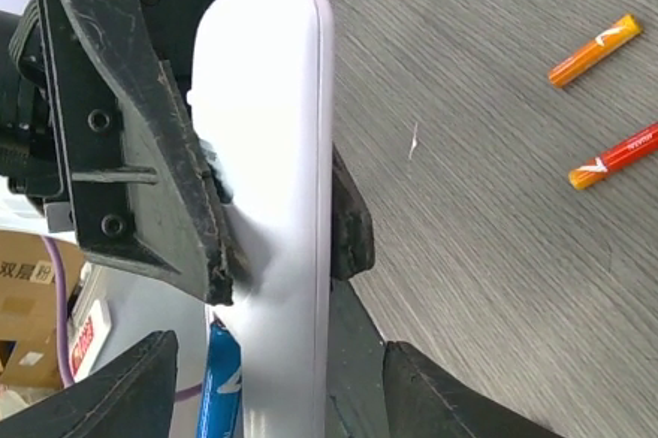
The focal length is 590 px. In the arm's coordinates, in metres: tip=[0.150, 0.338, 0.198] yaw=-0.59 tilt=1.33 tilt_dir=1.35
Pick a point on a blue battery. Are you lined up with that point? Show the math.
Blue battery: at (222, 374)
Spot straight below the gripper: (278, 346)
Offset right in the picture ≈ -0.008 m
Offset up in the picture ≈ -0.006 m
Picture right, in the arm's axes = (cos(yaw), sin(yaw)) = (cos(-0.59), sin(-0.59)) = (0.831, -0.556)
Picture up, in the arm's axes = (-sin(yaw), cos(yaw)) = (0.556, 0.831)
Move = offset right * picture right + offset up * picture up = -0.008 * (0.831, -0.556) + (-0.006) * (0.556, 0.831) = (-0.010, -0.001) m
New position = tip + move = (0.150, 0.338) + (-0.010, -0.001) = (0.140, 0.337) m
Length of the move = sqrt((-0.010)^2 + (-0.001)^2) = 0.010 m
Lined up (within 0.02 m)? 0.010 < 0.02, so yes
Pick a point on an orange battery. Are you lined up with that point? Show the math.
Orange battery: at (624, 29)
Spot straight below the gripper: (278, 346)
Offset right in the picture ≈ 0.028 m
Offset up in the picture ≈ 0.155 m
Picture right, in the arm's axes = (cos(yaw), sin(yaw)) = (cos(-0.59), sin(-0.59)) = (0.831, -0.556)
Picture up, in the arm's axes = (-sin(yaw), cos(yaw)) = (0.556, 0.831)
Move = offset right * picture right + offset up * picture up = 0.028 * (0.831, -0.556) + 0.155 * (0.556, 0.831) = (0.109, 0.113) m
New position = tip + move = (0.150, 0.338) + (0.109, 0.113) = (0.259, 0.451) m
Length of the move = sqrt(0.109^2 + 0.113^2) = 0.157 m
Lined up (within 0.02 m)? 0.157 >= 0.02, so no
